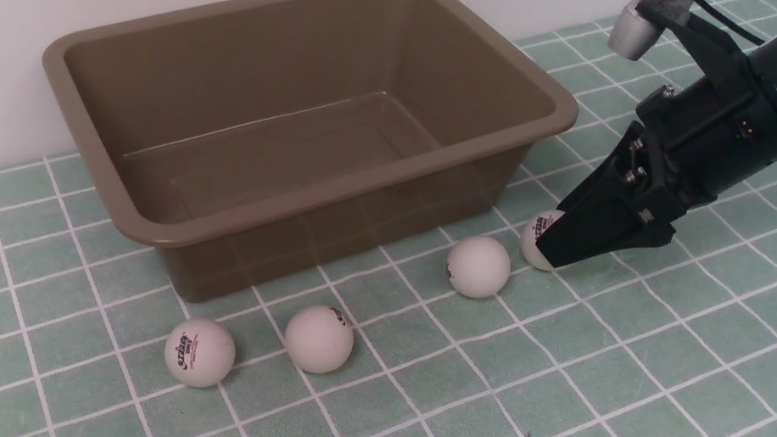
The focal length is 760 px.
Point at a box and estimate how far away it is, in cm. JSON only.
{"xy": [302, 126], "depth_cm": 62.0}
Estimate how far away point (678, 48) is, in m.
0.739
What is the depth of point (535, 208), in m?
0.566
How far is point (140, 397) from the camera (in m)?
0.438
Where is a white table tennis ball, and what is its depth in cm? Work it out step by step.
Position in the image: (317, 329)
Edge pixels: (295, 315), (343, 363)
Span in the image = √((343 - 295)² + (363 - 315)²) = 68 px
True span ≈ 3.9 cm
Distance from the camera = focal length × true span / span in the image = 760 × 3.9 / 68 = 43.6 cm
